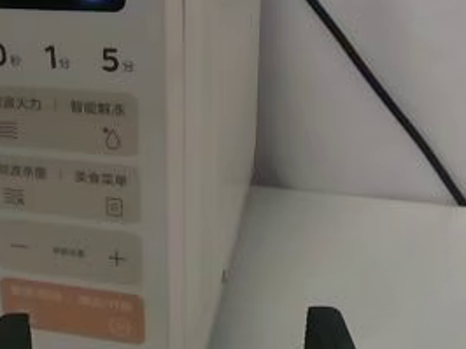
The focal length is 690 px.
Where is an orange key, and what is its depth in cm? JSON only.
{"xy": [81, 314], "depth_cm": 26.7}
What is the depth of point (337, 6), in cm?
49.1
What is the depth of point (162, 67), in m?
0.22
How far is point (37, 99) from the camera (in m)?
0.24
